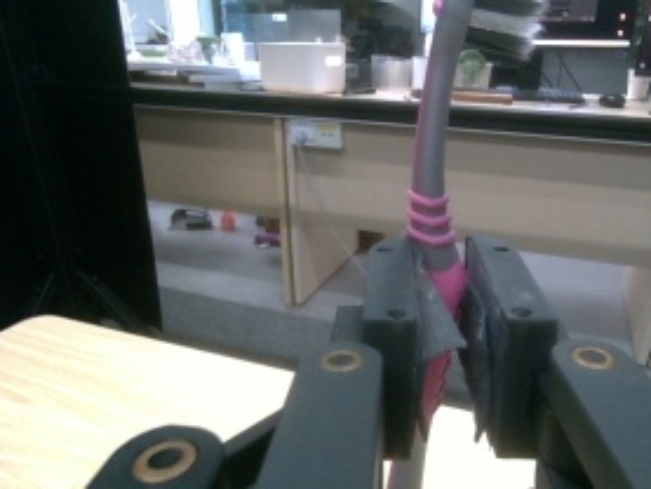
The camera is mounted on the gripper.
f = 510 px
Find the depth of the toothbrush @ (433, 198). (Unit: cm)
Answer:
Estimated at 9.5 cm.
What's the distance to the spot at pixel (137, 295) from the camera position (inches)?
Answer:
Estimated at 56.5 in.
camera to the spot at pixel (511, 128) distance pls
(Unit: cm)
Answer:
Around 91.4 cm.
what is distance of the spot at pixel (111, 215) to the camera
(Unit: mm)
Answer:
I'd estimate 1358 mm.
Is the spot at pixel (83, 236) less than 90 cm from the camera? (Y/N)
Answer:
N.
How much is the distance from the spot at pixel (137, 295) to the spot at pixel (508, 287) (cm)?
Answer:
145.6 cm
